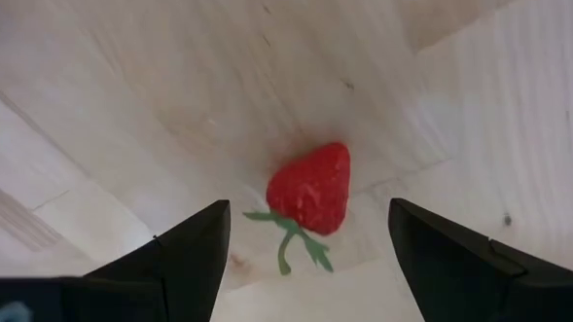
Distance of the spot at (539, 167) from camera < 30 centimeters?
yes

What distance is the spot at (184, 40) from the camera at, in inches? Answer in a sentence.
Seen from the camera, the spot at (184, 40) lies at a depth of 4.1 inches.

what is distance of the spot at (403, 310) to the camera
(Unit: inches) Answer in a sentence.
The spot at (403, 310) lies at roughly 7.4 inches from the camera.

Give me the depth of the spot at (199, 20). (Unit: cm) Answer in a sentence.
The z-distance from the camera to the spot at (199, 20) is 10.1 centimeters.

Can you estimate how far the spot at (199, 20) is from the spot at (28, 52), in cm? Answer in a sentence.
distance from the spot at (28, 52) to the spot at (199, 20) is roughly 6.4 centimeters

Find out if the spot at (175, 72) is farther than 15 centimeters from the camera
no

